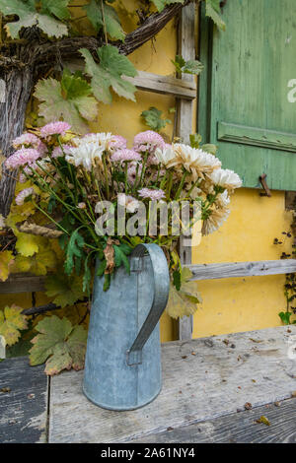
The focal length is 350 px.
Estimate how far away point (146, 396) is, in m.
0.68
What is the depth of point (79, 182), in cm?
69.1
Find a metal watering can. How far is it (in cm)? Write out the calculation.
Pixel: (126, 333)
Edges: (112, 408), (146, 244)
Span in pixels = √((146 - 112)² + (408 - 244)²) = 167 px
Real span ≈ 31.8 cm
Distance = focal length × real span / span in pixels = 350 × 31.8 / 167 = 66.6 cm
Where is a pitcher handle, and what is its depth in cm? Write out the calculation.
Pixel: (157, 297)
Edges: (140, 363), (159, 246)
Span in pixels = √((159 - 140)² + (363 - 246)²) = 119 px
Real span ≈ 19.6 cm
Distance = focal length × real span / span in pixels = 350 × 19.6 / 119 = 57.6 cm
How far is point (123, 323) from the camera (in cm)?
66.7
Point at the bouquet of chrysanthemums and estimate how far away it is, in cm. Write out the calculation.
Pixel: (118, 194)
Edges: (6, 165), (227, 206)
Span in pixels = √((227 - 6)² + (206 - 165)²) = 225 px
Real span ≈ 43.9 cm
Distance = focal length × real span / span in pixels = 350 × 43.9 / 225 = 68.3 cm
